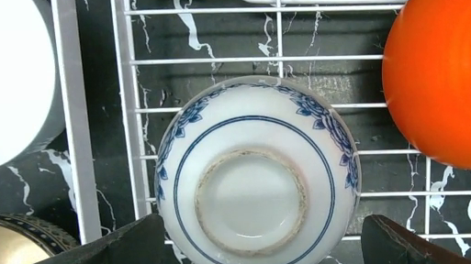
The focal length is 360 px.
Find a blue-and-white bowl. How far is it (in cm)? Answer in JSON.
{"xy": [258, 171], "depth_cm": 15.2}
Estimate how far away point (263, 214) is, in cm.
15.5
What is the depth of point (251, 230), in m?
0.156
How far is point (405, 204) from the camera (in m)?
0.260
